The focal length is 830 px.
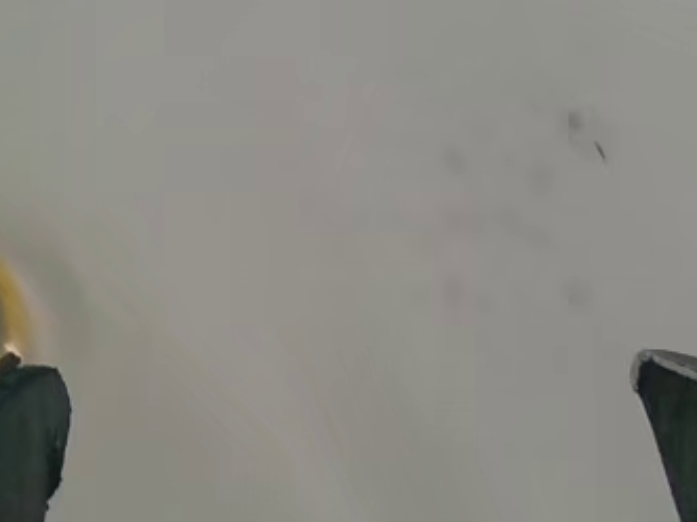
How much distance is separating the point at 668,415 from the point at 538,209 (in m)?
0.143

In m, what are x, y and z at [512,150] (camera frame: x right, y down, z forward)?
(0.046, -0.031, 0.241)

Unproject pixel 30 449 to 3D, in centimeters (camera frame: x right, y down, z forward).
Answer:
(-3.4, 2.0, 8.7)

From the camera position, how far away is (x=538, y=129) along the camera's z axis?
0.807 feet

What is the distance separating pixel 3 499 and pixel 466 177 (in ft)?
0.576

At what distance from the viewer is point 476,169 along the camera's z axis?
235 millimetres

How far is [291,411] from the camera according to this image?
187 mm

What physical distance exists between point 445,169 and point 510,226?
2.4 cm

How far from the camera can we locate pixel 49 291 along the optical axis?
0.619 ft

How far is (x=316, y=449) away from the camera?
18.3 cm

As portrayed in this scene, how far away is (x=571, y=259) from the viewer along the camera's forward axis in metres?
0.230

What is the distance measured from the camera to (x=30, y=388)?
0.288 ft

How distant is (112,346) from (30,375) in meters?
0.098

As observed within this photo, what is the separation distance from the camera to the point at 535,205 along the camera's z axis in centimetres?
23.5

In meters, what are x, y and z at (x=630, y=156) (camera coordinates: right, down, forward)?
(0.083, -0.031, 0.250)

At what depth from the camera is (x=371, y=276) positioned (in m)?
0.212
